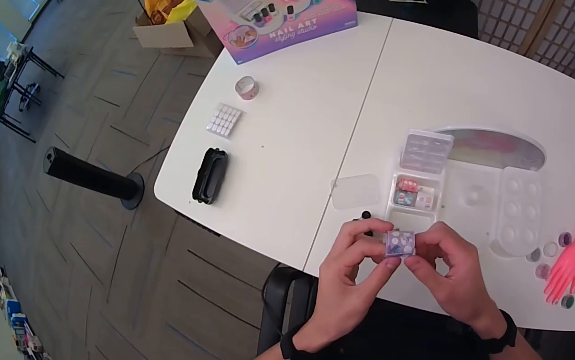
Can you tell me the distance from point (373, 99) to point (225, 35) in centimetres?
35.1

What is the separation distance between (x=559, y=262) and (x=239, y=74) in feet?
2.676

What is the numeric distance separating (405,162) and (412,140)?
2.35 inches

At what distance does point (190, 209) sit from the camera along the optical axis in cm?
59.2

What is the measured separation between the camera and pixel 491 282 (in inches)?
15.28

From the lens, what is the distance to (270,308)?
0.509 m

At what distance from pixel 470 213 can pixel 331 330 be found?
307 mm

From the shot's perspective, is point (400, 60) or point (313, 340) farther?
point (400, 60)

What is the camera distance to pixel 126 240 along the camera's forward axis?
1.604 m

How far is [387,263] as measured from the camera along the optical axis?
27.0 cm

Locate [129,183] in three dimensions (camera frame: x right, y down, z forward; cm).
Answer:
(-103.3, 4.6, 161.5)

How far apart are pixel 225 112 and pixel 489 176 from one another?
55.8 centimetres

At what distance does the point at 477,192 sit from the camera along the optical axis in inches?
15.63

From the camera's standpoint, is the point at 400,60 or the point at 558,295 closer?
the point at 558,295

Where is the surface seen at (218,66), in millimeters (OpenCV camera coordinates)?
(-184, -281, 659)

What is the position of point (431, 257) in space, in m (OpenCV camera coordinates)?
(0.170, 0.098, 0.299)

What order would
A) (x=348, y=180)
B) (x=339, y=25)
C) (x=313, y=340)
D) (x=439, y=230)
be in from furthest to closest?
(x=339, y=25), (x=348, y=180), (x=313, y=340), (x=439, y=230)

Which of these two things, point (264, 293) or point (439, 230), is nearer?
point (439, 230)

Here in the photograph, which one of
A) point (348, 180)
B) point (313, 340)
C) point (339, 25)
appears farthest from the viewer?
point (339, 25)

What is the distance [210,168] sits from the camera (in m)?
0.582

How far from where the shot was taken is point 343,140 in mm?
519

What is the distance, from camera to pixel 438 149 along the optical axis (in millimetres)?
373

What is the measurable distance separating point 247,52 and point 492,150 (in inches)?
22.16
